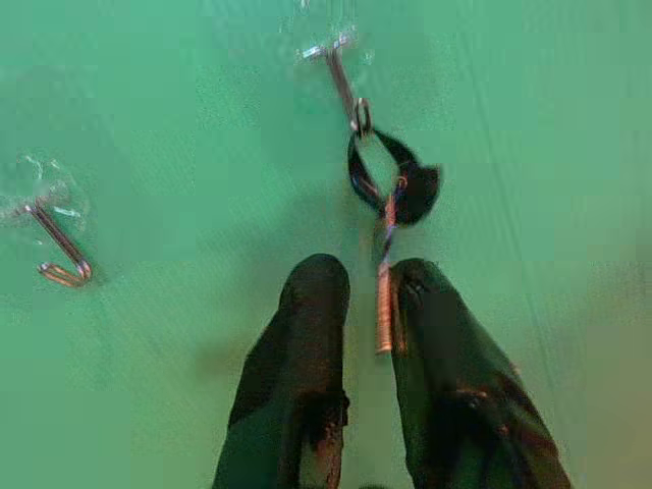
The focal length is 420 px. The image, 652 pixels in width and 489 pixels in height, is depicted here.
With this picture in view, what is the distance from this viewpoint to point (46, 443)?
0.135m

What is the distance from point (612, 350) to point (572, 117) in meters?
0.099

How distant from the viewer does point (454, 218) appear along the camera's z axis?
0.424 ft

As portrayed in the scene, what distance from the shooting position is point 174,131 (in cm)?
10.7

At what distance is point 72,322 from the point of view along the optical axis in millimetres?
122

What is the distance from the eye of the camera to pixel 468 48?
0.368 ft

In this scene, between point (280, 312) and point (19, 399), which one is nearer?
point (280, 312)

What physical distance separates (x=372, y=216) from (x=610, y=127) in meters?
0.080

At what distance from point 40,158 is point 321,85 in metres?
0.074

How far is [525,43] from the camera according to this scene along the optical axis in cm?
11.5

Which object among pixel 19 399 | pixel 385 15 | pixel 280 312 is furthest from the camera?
pixel 19 399

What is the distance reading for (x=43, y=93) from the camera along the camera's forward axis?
0.099 meters

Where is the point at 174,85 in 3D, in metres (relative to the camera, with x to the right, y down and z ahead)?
(-0.039, -0.040, 0.103)

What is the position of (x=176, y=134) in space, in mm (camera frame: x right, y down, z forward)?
(-40, -28, 108)

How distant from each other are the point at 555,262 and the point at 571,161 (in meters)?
0.035

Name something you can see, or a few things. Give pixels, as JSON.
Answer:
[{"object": "key", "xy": [384, 307]}]

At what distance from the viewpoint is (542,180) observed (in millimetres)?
131
